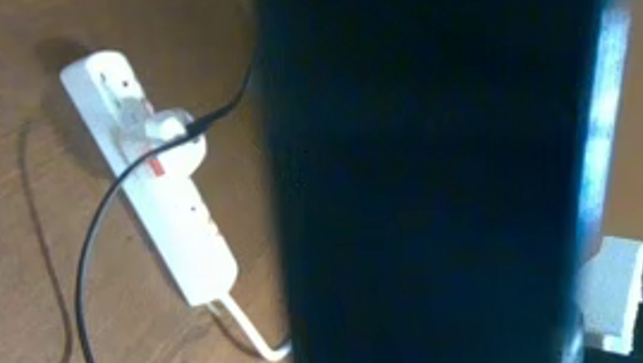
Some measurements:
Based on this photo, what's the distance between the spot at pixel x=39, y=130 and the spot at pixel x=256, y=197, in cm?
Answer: Just about 29.4 cm.
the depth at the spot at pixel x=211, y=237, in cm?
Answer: The camera is 65.9 cm from the spot at pixel x=211, y=237.
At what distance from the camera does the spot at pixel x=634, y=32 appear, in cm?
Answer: About 87.1 cm.
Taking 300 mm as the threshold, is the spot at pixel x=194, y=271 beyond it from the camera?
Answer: Yep.
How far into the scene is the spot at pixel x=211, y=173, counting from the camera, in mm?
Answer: The spot at pixel x=211, y=173 sits about 763 mm away.
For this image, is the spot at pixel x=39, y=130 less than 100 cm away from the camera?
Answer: Yep.
